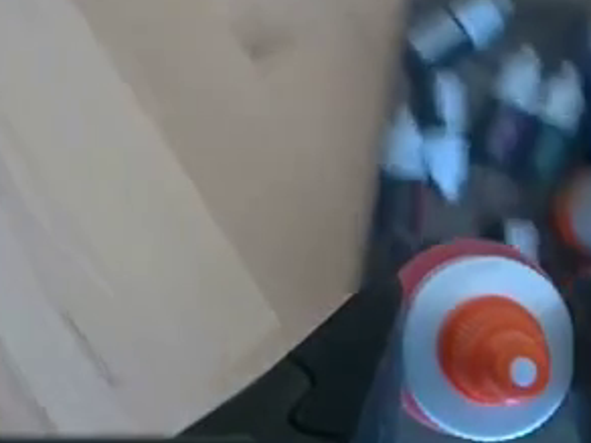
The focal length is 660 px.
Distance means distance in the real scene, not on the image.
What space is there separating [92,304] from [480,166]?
0.166 metres

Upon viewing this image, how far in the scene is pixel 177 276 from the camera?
11.09 inches

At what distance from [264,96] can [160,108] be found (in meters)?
0.041

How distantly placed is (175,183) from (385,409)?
219 mm

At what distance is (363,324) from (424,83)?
0.205 metres

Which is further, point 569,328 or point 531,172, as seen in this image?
point 531,172

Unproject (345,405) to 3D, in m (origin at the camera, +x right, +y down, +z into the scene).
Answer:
(0.005, 0.017, 0.062)

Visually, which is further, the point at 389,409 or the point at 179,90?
the point at 179,90

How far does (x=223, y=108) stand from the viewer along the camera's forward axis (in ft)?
0.912

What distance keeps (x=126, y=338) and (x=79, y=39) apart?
121 millimetres

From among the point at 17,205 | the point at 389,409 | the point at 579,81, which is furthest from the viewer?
the point at 17,205

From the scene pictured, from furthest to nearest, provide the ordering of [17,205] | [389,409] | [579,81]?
[17,205] > [579,81] > [389,409]

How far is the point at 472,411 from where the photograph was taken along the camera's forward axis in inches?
3.45

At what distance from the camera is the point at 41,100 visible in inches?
11.05

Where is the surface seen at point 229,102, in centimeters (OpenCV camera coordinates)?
(-2.6, -4.9, 27.8)

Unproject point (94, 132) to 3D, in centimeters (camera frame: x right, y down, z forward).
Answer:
(-7.8, -3.6, 28.0)

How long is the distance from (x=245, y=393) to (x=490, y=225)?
22.4 centimetres

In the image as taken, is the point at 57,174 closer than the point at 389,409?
No

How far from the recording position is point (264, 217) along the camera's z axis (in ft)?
0.916

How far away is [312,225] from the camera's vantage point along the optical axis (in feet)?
0.914

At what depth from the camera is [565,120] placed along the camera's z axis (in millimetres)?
257

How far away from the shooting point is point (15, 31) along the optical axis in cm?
28.0

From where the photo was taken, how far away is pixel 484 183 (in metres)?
0.269
